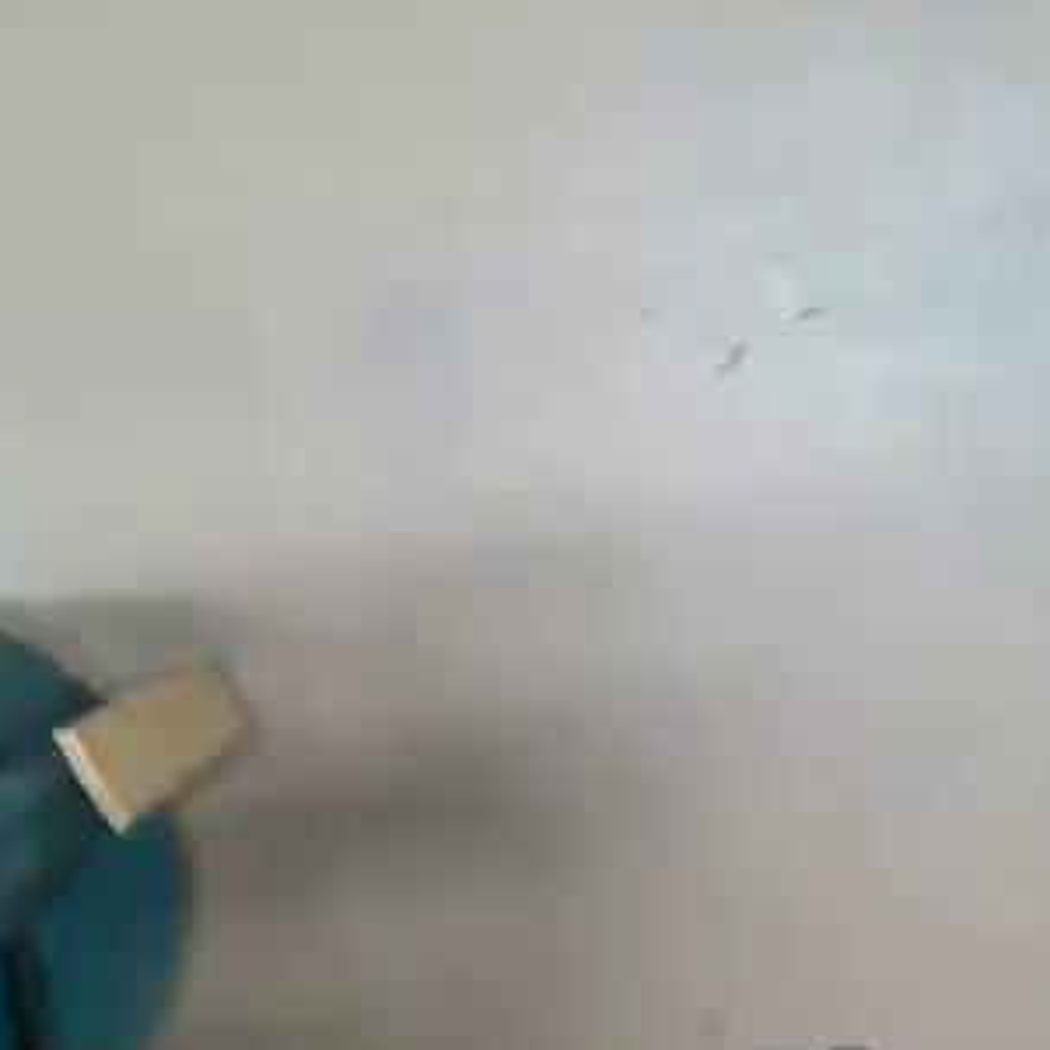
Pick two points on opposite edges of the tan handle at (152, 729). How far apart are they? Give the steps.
Actual span ≈ 4.1 cm
Edges: (130, 689), (184, 787)
Span in the image = sqrt((184 - 130)^2 + (787 - 689)^2) = 112 px
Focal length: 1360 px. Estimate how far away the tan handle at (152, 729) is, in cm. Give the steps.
Depth = focal length * actual span / span in the image = 1360 * 4.1 / 112 = 49.8 cm
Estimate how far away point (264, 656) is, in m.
0.537
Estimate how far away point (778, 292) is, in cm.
50.6
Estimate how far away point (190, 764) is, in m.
0.497
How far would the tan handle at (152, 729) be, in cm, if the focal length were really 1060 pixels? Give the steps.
Depth = focal length * actual span / span in the image = 1060 * 4.1 / 112 = 38.8 cm
